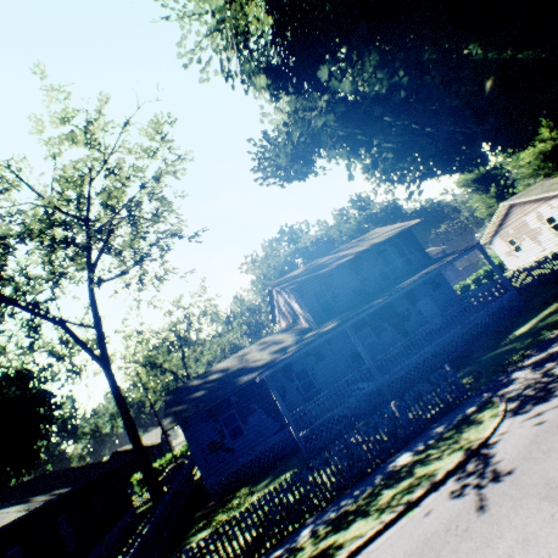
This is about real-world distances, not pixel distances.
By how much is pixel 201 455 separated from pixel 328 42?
2286 cm

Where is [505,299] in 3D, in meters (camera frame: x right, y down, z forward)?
(13.29, 1.09, 22.76)

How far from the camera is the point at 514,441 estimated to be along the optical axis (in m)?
9.33

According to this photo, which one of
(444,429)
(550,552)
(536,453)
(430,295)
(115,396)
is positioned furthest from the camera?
(115,396)

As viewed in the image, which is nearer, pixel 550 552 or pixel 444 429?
pixel 550 552

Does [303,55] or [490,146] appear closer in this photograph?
[303,55]

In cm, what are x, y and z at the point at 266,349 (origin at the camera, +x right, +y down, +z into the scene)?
(-83, 469, 2756)

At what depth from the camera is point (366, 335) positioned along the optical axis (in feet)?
120

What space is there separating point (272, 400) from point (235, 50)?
774 inches

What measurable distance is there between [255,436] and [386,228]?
18478 millimetres

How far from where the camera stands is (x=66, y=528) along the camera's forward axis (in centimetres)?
2194

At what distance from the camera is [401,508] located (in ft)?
30.9

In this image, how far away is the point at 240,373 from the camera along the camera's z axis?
2521cm

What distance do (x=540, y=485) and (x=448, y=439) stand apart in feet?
13.5

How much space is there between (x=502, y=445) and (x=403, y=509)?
2768mm

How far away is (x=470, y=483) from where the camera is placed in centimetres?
889

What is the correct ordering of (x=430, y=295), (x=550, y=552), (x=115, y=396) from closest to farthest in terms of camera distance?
(x=550, y=552) < (x=430, y=295) < (x=115, y=396)

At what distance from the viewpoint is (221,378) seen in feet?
85.7

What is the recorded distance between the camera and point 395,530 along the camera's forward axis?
29.5 feet

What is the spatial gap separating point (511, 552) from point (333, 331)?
575 inches

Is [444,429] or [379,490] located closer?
[379,490]

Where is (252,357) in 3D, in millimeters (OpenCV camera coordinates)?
(-1719, 5173, 27137)

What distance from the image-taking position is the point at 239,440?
77.6 ft
